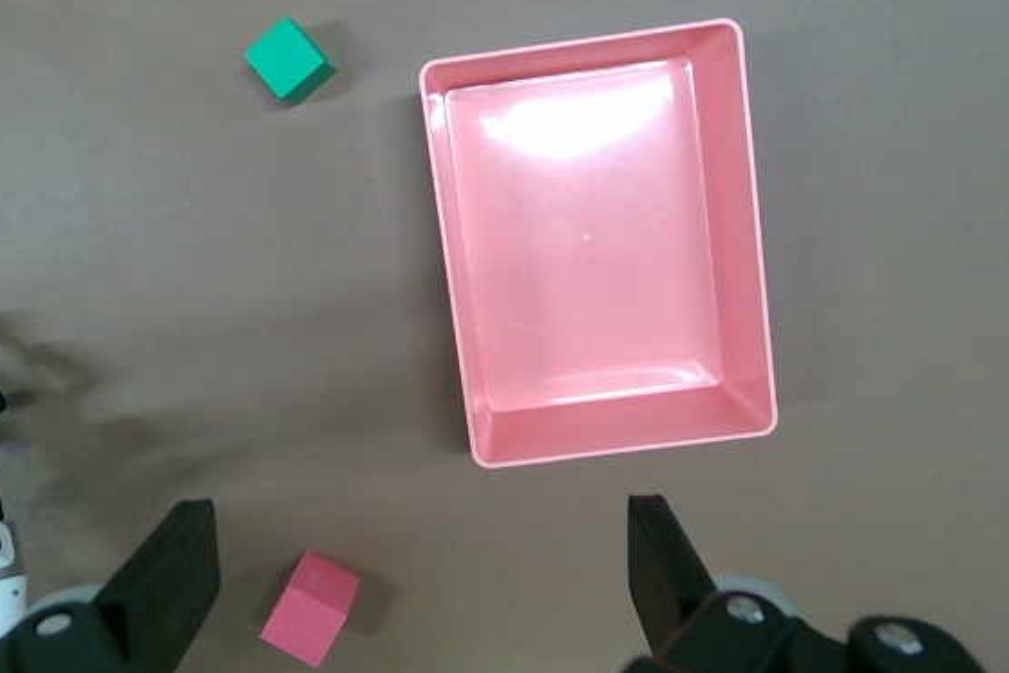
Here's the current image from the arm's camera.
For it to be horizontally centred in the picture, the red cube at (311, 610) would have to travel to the right.
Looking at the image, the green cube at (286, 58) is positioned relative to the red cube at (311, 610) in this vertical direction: up.
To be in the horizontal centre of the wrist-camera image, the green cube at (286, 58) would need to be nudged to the right.
